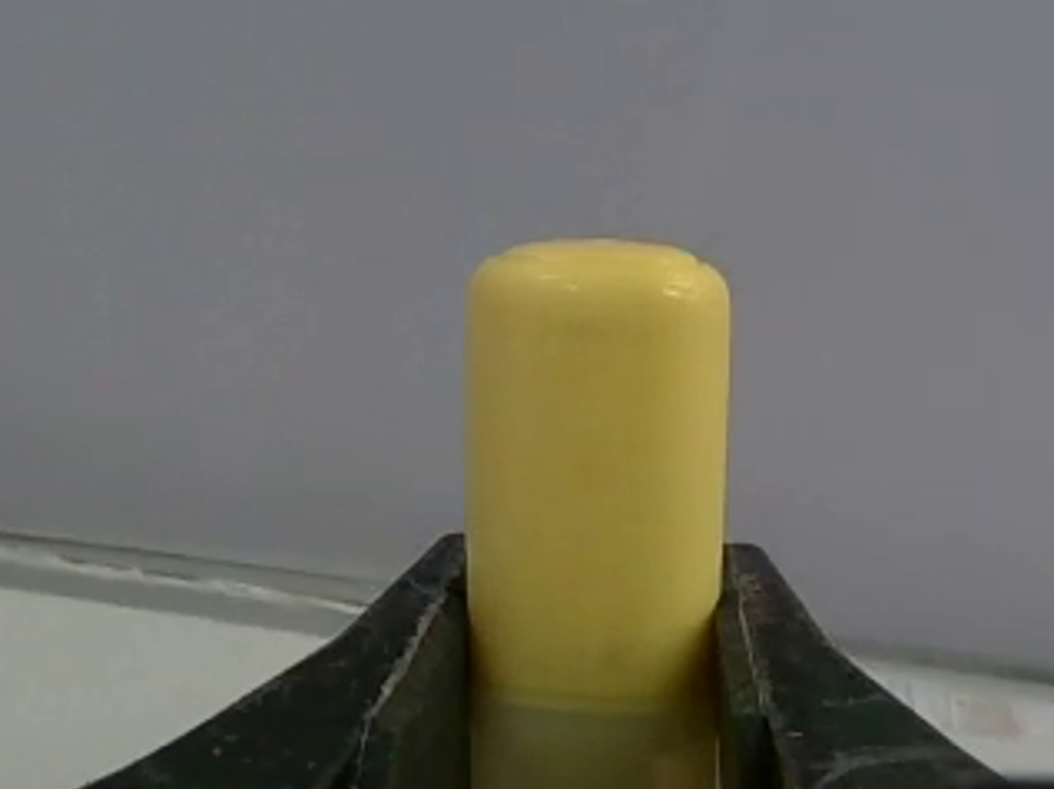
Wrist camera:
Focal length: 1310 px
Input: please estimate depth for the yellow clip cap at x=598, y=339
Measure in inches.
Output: Its depth is about 4.4 inches.
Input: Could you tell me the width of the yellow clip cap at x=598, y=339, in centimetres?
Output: 2.3 centimetres wide.
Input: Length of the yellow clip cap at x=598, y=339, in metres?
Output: I'd guess 0.041 metres.
